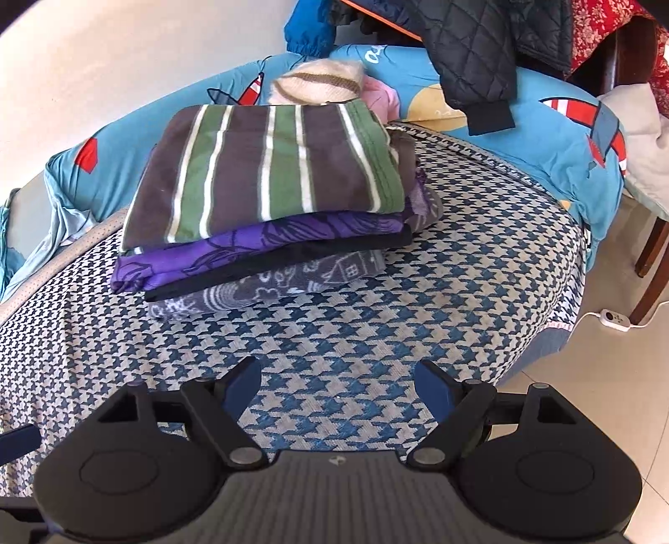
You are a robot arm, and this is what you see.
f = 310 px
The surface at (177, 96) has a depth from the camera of 17 inches.
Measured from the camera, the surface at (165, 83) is 16 inches away.
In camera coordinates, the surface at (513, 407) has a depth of 3 inches.
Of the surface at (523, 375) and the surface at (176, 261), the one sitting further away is the surface at (523, 375).
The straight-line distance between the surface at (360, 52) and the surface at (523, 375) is 28 inches.
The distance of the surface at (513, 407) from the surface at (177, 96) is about 24 inches.
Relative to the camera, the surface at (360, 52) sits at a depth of 18 inches.
